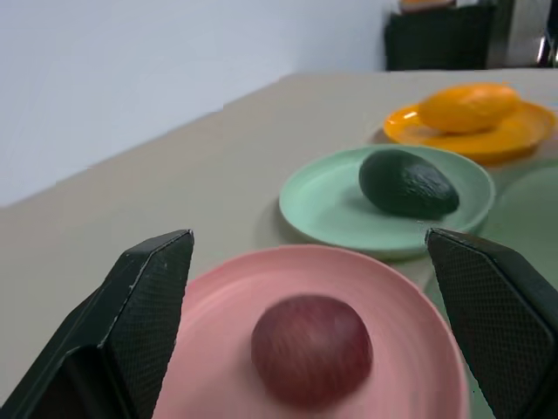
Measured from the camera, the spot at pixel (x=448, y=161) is 13.4 inches away.
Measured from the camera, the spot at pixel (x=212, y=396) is 7.4 inches away.
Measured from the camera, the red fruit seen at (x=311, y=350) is 6.5 inches away.
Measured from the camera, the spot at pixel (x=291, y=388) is 6.5 inches away.
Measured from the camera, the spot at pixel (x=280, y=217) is 13.3 inches away.
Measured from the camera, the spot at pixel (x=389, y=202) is 11.6 inches away.
